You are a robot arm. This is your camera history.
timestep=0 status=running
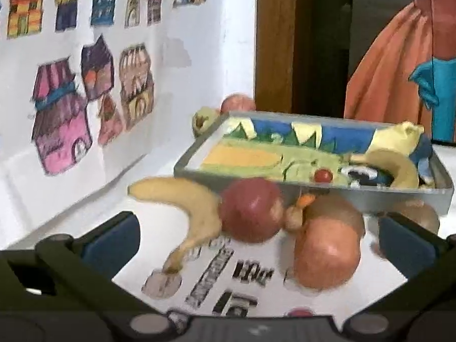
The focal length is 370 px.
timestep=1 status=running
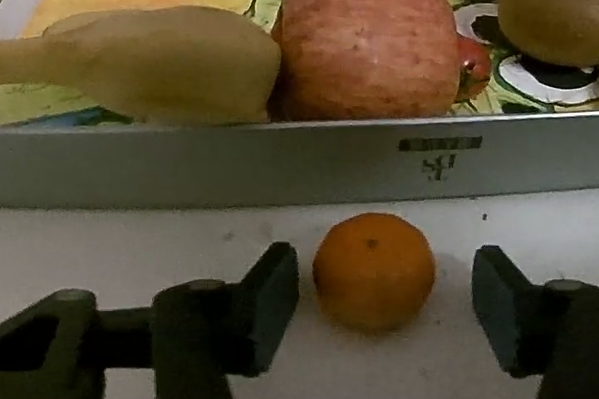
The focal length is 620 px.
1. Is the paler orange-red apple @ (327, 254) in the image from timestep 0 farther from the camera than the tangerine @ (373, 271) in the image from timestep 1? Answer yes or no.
Yes
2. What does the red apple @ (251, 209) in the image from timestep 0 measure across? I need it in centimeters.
6.9 cm
